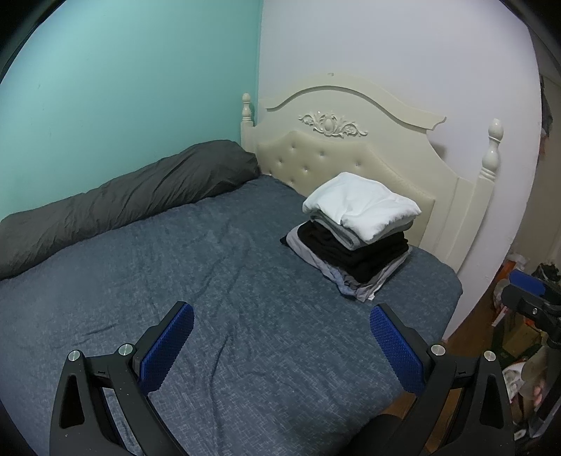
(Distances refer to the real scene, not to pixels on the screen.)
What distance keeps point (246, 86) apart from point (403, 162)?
3.659ft

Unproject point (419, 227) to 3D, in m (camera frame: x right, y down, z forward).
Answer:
(0.531, -0.053, 0.721)

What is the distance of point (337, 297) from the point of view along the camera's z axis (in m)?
0.593

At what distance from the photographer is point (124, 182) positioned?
88.6cm

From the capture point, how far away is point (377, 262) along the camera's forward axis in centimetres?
53.6

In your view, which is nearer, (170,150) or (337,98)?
(337,98)

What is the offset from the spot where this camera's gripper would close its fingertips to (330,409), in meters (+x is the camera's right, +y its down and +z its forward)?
(0.097, 0.293, 0.197)

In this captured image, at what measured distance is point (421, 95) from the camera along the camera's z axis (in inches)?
21.97

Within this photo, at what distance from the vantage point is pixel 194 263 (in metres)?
0.707

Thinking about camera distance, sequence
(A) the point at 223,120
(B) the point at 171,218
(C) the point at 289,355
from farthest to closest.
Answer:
(A) the point at 223,120, (B) the point at 171,218, (C) the point at 289,355

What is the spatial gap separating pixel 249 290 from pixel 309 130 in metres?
0.786

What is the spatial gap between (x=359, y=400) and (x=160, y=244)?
83.7 centimetres

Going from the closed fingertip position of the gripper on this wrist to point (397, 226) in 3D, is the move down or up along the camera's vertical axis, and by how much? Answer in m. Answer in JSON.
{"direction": "up", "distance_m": 0.073}

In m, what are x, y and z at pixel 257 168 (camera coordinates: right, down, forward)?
(-0.142, -0.434, 1.251)

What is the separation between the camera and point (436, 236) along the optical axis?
684 mm

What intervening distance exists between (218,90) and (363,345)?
4.801 ft

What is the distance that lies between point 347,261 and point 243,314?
30.6 centimetres

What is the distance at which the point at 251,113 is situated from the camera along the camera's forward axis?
1.290 meters

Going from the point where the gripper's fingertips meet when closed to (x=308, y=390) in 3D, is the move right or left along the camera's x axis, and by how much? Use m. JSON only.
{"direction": "right", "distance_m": 0.055}

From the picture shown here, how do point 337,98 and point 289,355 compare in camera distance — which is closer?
point 289,355

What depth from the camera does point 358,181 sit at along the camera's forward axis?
623mm

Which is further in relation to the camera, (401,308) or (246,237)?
(246,237)

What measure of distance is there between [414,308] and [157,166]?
50.80 inches

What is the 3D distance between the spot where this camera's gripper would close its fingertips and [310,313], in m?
0.462

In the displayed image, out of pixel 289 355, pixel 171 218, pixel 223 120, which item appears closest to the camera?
pixel 289 355

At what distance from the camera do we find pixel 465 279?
67.7 cm

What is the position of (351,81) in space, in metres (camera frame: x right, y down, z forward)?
(0.282, -0.642, 0.674)
